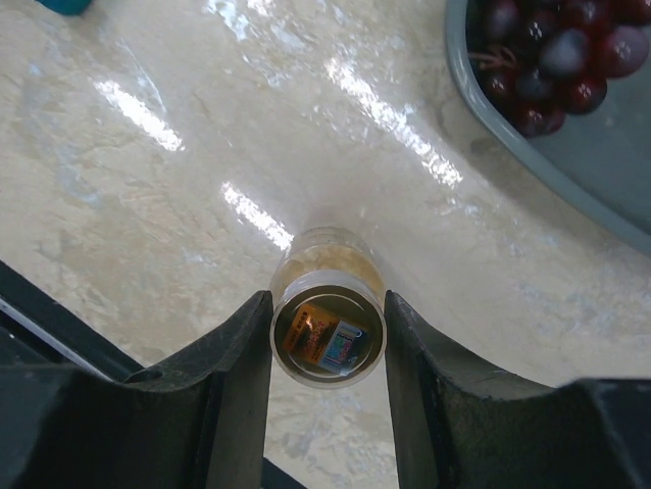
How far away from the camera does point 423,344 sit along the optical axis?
0.091 metres

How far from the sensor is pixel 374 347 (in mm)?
134

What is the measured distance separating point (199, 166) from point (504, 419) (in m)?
0.244

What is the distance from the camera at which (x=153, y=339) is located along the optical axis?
11.33 inches

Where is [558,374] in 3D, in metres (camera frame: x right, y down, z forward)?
(0.165, 0.092, 0.276)

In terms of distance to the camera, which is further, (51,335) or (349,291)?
(51,335)

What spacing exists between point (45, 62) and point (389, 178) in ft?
0.730

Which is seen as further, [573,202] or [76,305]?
[76,305]

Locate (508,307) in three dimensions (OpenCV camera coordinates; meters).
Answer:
(0.124, 0.043, 0.267)

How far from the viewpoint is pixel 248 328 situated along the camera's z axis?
0.340ft

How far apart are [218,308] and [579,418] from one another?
0.263 metres

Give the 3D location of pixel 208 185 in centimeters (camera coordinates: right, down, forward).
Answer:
(-7.5, -3.8, 26.0)

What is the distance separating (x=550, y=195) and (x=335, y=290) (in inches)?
7.37

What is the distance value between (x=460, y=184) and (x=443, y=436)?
20.5 centimetres

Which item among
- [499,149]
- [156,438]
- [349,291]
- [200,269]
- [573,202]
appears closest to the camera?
[156,438]

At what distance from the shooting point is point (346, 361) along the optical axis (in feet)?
0.443

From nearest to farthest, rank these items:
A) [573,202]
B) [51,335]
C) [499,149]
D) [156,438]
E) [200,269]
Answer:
[156,438]
[573,202]
[499,149]
[200,269]
[51,335]

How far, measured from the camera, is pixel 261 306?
0.123m

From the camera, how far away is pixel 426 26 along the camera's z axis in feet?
0.757

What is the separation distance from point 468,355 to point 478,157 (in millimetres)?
188

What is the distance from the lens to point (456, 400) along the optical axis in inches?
2.42

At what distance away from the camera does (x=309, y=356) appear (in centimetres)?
13.4

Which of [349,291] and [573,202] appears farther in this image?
[573,202]
